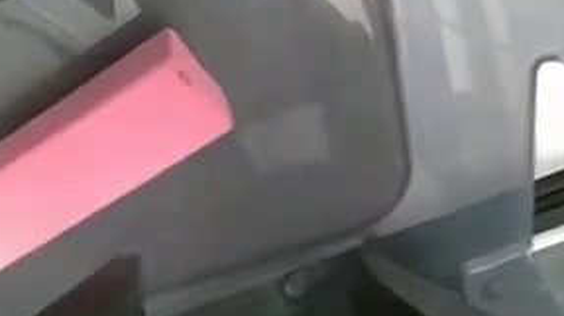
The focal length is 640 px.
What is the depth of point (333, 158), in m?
0.179
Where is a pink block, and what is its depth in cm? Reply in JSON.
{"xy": [134, 122], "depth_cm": 14.5}
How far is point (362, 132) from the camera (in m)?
0.174
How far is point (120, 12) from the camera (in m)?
0.145
